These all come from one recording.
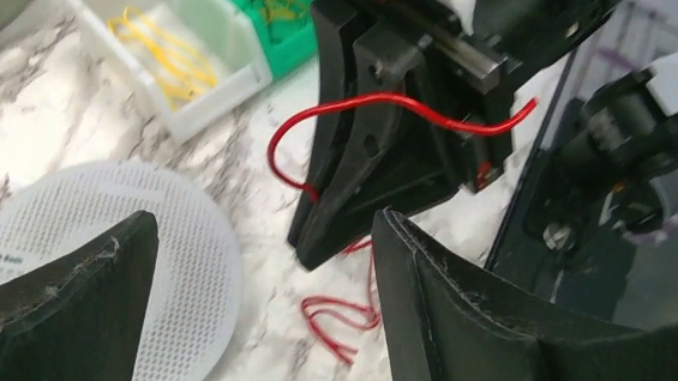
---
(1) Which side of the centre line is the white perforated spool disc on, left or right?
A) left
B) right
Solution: A) left
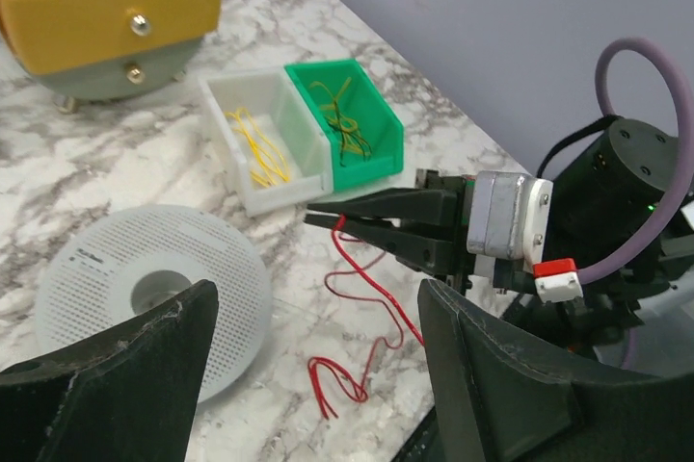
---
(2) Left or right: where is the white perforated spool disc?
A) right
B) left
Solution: B) left
